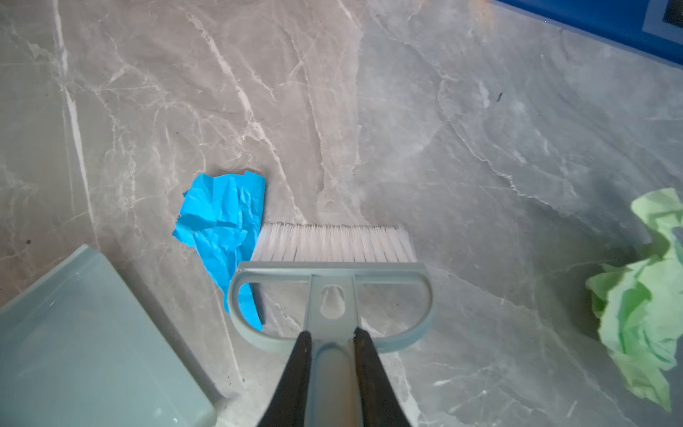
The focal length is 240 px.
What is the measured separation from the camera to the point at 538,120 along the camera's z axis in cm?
20.3

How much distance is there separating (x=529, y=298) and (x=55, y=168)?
356 millimetres

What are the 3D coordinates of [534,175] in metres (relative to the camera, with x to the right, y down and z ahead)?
(0.161, -0.023, 0.192)

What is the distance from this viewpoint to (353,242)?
5.67 inches

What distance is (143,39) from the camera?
0.21 m

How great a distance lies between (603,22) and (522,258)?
260 mm

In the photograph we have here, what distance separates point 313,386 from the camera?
0.07m

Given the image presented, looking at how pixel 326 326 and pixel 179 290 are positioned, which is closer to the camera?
pixel 326 326

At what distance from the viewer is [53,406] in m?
0.14

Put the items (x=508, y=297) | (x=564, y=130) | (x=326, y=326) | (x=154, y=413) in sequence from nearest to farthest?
(x=326, y=326) < (x=154, y=413) < (x=508, y=297) < (x=564, y=130)

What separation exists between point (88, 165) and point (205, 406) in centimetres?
18.1

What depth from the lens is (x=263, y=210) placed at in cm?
17.7

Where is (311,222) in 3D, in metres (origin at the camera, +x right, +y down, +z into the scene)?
(-0.016, 0.012, 0.176)

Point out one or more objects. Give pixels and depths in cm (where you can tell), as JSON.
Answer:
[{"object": "grey-blue brush", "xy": [333, 281]}, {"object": "crumpled blue paper scrap", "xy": [222, 230], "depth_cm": 16.9}, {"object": "pale green scrap", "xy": [643, 295]}]

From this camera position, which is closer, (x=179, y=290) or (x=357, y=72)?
(x=179, y=290)

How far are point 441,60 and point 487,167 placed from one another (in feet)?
0.32

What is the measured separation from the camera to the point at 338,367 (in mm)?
73

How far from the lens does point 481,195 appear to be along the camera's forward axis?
0.19 m
